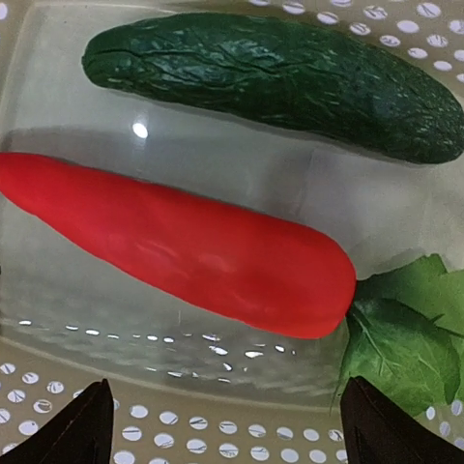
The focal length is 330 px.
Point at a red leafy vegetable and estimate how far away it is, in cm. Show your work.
Location: (270, 273)
Edges: (152, 285), (179, 190)
Size in the image = √((179 − 152)² + (285 − 190)²) = 99 px
Actual size ≈ 3.6 cm
Distance = focal length × actual size / size in the image = 330 × 3.6 / 99 = 12.0 cm
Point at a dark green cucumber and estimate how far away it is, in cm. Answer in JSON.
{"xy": [295, 76], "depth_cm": 10.5}
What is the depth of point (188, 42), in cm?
10.4
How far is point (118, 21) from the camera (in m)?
0.130
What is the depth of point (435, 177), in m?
0.145
